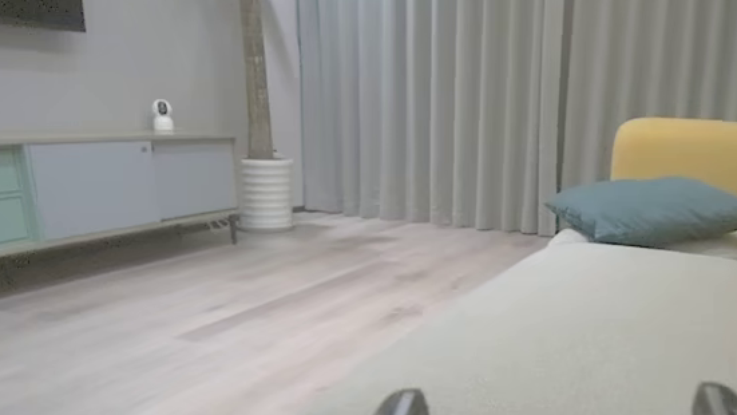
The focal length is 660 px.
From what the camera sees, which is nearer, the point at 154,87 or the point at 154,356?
the point at 154,356

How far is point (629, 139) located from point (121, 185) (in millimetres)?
2005

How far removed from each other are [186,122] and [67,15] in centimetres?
75.2

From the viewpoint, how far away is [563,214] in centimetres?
182.5

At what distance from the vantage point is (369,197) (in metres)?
4.346

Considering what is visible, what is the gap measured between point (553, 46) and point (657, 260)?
2561 mm

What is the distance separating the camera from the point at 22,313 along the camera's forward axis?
231.7cm

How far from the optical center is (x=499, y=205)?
12.826 ft

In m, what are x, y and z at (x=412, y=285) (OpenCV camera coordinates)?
(0.163, 0.298, 2.633)

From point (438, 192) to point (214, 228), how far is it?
4.074ft

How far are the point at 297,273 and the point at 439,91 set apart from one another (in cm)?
168.5

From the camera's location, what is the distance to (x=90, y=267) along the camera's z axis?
295.2 centimetres

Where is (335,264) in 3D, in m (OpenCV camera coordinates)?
(-0.139, 0.246, 2.983)

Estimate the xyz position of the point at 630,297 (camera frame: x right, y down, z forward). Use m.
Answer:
(0.416, 0.135, 1.013)

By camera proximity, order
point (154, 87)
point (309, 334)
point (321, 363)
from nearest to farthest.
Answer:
point (321, 363) → point (309, 334) → point (154, 87)

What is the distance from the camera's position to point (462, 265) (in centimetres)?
298.5

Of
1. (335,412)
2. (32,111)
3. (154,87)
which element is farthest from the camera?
(154,87)

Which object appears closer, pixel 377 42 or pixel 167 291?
pixel 167 291

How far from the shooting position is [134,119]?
134.52 inches

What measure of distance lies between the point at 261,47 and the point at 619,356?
3.234m

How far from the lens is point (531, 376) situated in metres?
0.690

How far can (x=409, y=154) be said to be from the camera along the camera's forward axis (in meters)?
4.180

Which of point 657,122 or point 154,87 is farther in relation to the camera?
point 154,87
